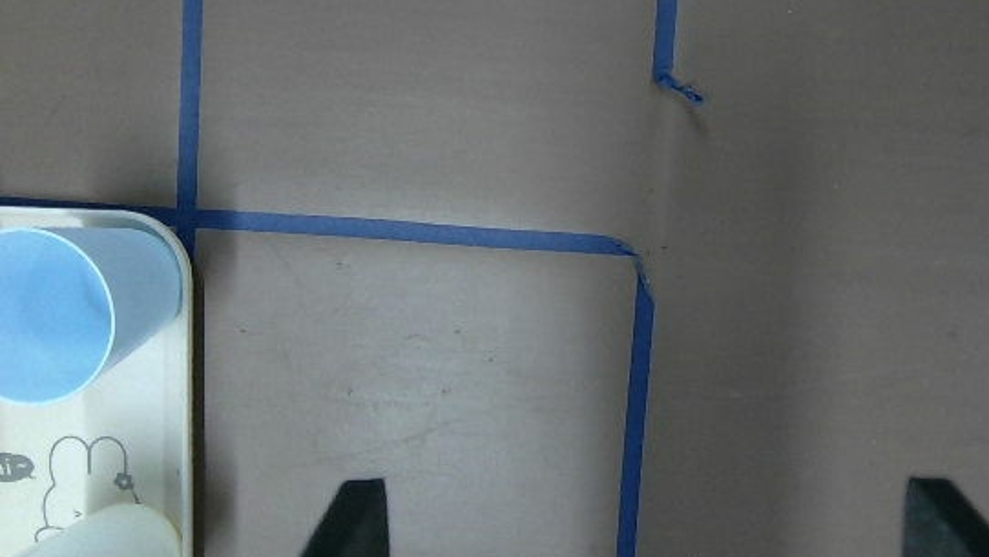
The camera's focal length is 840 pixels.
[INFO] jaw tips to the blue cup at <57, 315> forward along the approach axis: 25.8 centimetres
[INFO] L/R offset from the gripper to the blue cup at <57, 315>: left 27.8 centimetres
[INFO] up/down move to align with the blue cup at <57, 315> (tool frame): down 3.1 centimetres
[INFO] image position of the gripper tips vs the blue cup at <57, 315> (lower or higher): lower
